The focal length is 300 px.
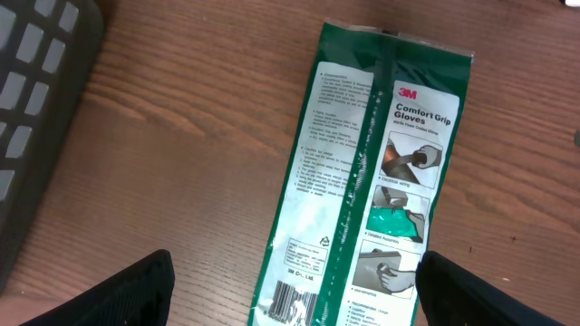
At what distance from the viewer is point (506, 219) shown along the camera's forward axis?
0.256 metres

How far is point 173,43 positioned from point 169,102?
59 millimetres

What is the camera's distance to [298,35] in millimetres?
277

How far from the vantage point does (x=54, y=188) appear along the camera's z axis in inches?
10.91

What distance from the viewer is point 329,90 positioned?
26.0 cm

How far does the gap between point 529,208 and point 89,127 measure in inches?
16.16

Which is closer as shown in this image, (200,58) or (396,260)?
(396,260)

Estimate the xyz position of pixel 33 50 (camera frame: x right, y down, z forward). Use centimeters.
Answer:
(-18.7, -8.2, 21.0)

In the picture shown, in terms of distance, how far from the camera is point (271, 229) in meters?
0.264

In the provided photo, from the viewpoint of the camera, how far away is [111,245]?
271mm

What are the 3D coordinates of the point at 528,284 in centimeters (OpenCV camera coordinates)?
(20.3, 10.5, 25.1)

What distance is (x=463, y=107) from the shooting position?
26.1 centimetres

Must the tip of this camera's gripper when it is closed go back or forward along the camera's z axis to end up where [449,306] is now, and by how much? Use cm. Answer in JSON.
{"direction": "back", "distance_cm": 1.7}

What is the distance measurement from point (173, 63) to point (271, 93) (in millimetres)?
99

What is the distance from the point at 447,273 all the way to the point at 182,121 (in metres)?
0.254

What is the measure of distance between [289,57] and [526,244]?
0.268 metres

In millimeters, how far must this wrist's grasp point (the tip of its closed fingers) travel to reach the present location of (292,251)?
161

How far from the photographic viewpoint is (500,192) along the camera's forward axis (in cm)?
25.8

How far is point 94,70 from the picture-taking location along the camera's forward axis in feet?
0.929

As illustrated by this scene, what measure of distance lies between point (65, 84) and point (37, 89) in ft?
0.094

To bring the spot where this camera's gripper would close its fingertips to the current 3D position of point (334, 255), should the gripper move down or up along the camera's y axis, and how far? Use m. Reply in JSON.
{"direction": "down", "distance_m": 0.043}

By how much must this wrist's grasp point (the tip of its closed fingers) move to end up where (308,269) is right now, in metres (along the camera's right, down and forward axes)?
(0.014, 0.055, 0.151)

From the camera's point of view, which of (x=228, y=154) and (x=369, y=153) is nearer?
(x=369, y=153)

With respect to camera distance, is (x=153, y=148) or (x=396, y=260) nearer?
(x=396, y=260)

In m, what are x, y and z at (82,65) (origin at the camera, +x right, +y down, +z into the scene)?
(-0.191, -0.089, 0.264)
